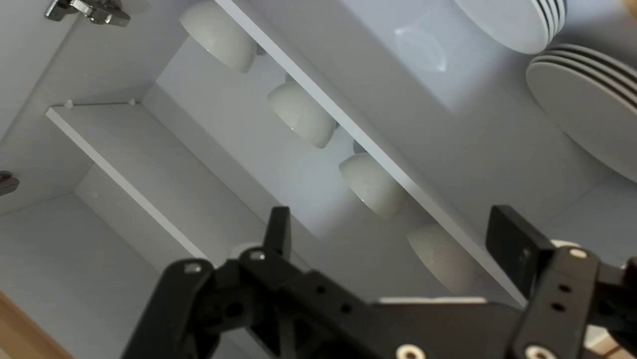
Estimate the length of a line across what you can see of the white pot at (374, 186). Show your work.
Actual span ≈ 12.4 cm
Edges: (347, 159), (398, 210)
Apparent span = √((398 - 347)² + (210 - 159)²) = 72 px
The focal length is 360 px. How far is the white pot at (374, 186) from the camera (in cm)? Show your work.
Depth = focal length · actual span / apparent span = 360 · 12.4 / 72 = 62.0 cm
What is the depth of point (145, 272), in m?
0.849
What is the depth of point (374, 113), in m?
0.733
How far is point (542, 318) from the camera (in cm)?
8.0
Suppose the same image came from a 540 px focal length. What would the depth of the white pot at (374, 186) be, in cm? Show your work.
Depth = focal length · actual span / apparent span = 540 · 12.4 / 72 = 93.0 cm
